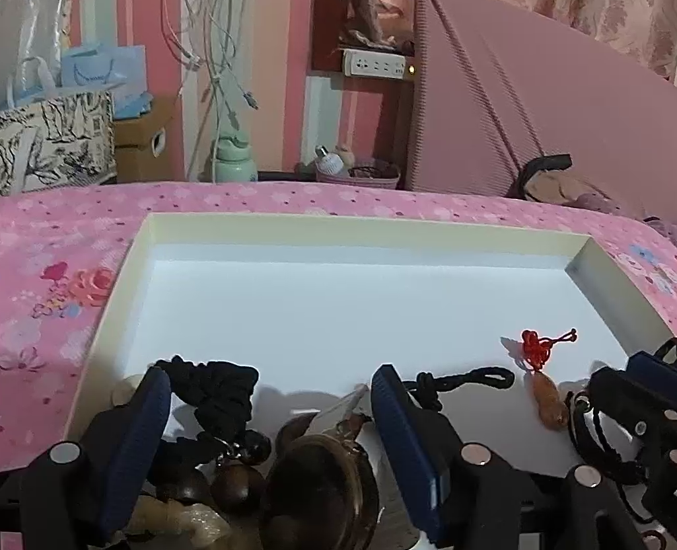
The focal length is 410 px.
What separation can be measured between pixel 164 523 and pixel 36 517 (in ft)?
0.192

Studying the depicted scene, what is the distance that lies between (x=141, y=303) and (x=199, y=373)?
0.069 m

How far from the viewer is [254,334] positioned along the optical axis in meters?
0.201

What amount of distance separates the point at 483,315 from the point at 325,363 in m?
0.108

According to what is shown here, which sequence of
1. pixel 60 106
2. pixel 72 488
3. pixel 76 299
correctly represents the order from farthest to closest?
pixel 60 106, pixel 76 299, pixel 72 488

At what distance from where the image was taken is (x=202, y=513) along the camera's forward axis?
10.0cm

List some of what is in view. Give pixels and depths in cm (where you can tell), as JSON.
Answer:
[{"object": "black fabric scrunchie", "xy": [213, 391], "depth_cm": 14.8}, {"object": "watch", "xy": [322, 507], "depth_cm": 9.0}, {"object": "tray", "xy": [335, 226], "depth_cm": 24.4}, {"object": "black cord", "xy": [458, 381]}]

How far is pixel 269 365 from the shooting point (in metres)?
0.187

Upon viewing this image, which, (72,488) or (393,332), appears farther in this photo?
(393,332)

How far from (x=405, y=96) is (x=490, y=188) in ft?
1.002

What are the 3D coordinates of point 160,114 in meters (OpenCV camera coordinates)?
(-0.346, -0.324, 0.714)

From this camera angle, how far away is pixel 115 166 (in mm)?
578

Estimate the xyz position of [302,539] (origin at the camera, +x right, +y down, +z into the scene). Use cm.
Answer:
(-0.6, 6.8, 8.9)

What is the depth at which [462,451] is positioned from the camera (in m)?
0.078

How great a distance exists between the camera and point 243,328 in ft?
0.666

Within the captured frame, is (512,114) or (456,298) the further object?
(512,114)

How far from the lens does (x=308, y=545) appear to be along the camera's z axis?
0.087m

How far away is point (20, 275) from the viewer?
0.198 metres
